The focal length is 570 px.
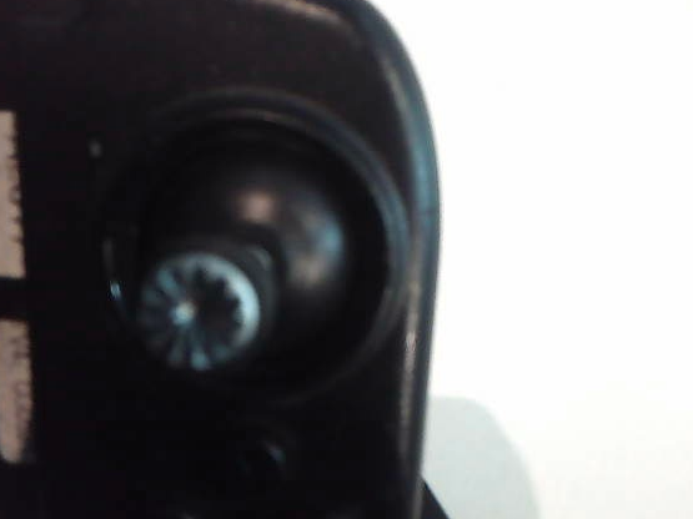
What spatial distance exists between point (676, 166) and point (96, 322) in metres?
0.087

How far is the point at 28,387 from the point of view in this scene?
0.069 meters

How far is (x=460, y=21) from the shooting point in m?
0.085

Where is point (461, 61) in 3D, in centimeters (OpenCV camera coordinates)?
(1.7, -3.0, 8.6)

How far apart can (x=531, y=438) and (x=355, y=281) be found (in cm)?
6.3

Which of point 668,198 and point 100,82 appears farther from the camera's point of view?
point 668,198

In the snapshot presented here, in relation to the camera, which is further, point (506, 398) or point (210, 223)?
point (506, 398)

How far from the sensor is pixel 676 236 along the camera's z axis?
9.5cm

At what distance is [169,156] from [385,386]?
35mm

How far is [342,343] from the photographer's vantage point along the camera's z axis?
2.51 inches

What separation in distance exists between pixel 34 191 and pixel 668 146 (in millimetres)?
89

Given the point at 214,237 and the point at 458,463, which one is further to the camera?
the point at 458,463

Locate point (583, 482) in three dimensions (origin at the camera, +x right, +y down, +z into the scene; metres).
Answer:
(0.045, 0.042, 0.109)

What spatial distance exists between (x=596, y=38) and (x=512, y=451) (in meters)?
0.072

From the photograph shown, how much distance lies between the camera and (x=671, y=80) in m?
0.086

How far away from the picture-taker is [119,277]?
0.203 ft

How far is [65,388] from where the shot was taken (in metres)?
0.065

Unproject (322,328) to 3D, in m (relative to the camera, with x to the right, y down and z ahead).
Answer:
(-0.003, 0.008, 0.064)

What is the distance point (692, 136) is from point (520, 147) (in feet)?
0.086

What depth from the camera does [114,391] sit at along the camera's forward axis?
0.211 feet

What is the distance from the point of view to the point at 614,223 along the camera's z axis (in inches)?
3.72
